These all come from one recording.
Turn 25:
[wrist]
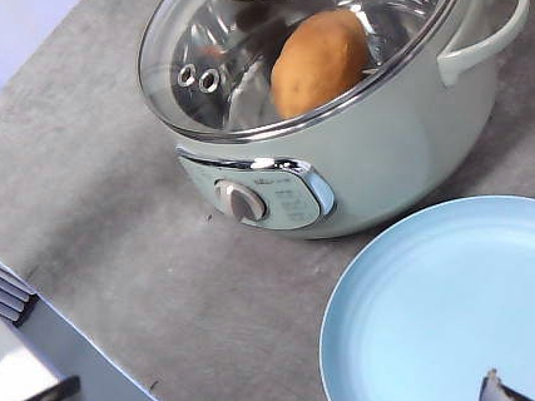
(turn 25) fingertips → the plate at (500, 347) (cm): 26.0
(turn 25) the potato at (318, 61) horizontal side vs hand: right
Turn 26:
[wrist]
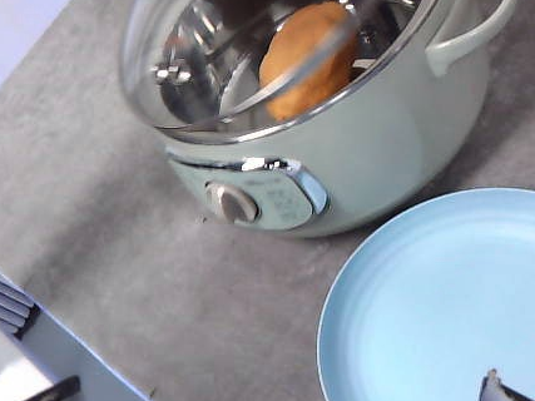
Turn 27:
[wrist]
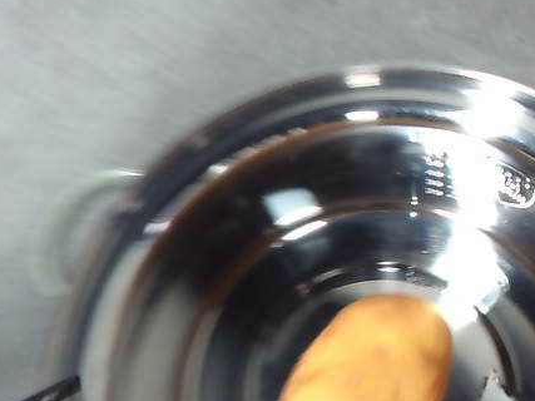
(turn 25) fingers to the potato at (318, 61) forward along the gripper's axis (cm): 31.4
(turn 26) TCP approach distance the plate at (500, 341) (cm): 19.7
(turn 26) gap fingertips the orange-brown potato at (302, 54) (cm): 31.7
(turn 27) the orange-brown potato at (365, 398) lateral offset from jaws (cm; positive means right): 3.1
